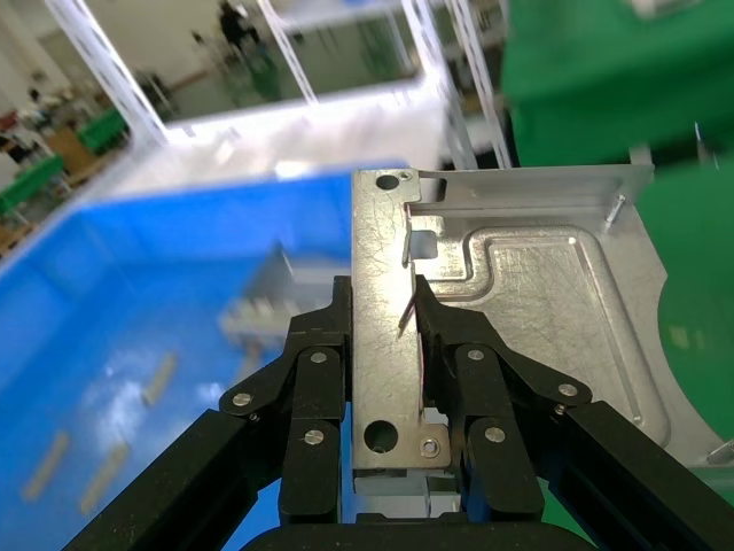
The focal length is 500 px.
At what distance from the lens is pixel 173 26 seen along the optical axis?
4313 millimetres

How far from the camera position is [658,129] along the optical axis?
1.171 metres

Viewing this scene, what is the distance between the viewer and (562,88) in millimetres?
1136

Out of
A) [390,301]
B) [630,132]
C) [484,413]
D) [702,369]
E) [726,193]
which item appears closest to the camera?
[484,413]

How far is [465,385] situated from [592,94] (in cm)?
121.4

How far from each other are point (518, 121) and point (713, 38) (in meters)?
0.398

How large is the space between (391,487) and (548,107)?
1.200 meters

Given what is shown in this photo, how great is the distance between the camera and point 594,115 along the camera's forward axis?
1166 millimetres

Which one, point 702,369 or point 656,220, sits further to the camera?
point 656,220

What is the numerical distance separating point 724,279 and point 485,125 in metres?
0.827

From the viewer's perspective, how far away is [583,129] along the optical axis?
1190 mm

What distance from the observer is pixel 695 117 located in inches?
45.08

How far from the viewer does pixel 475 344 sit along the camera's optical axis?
0.125 metres

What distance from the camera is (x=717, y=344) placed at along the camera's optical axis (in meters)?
0.519

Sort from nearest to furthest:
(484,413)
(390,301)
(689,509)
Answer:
1. (689,509)
2. (484,413)
3. (390,301)

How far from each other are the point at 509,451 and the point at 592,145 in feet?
4.195

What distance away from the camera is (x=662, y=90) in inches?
43.90

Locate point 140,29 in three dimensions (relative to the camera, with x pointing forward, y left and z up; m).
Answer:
(4.340, 2.008, 2.179)

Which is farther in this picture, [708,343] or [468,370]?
[708,343]

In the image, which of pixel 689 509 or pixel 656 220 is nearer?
pixel 689 509

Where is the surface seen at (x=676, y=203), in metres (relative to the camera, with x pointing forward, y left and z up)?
(0.694, -0.421, 0.098)

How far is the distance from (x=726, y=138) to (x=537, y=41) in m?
0.514

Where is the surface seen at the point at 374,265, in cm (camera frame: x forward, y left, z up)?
(15.9, -0.2, 0.3)
